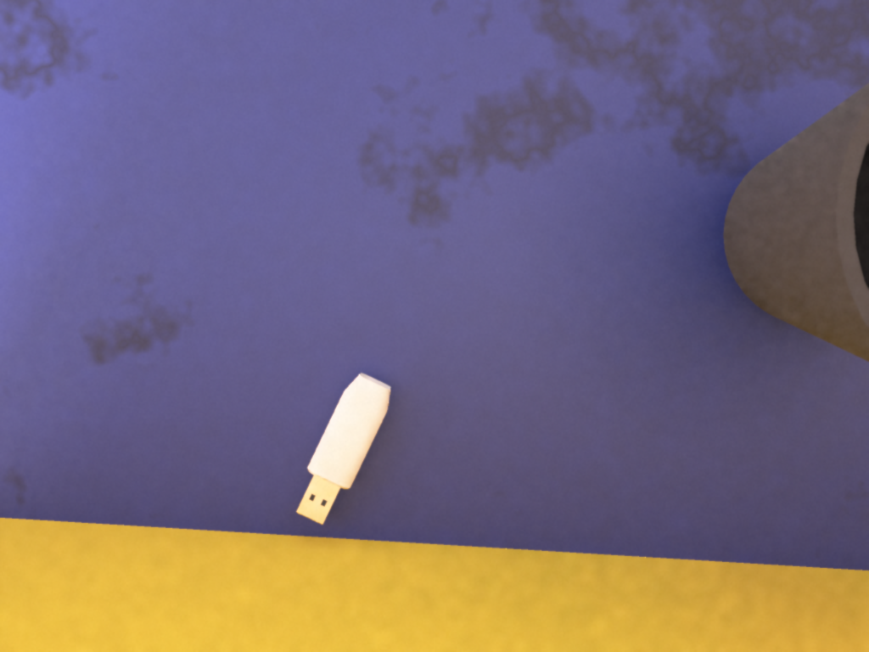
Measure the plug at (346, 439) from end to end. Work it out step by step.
Actual span ≈ 4.3 cm
Edge pixels: (309, 518), (375, 379)
Span in pixels = √((375 - 309)² + (518 - 379)²) = 154 px
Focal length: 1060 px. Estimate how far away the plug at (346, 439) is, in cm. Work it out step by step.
Depth = focal length × actual span / span in pixels = 1060 × 4.3 / 154 = 29.6 cm
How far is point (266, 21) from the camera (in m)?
0.295
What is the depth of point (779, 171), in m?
0.240
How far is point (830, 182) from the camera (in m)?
0.190
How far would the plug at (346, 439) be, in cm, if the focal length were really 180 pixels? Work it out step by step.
Depth = focal length × actual span / span in pixels = 180 × 4.3 / 154 = 5.0 cm
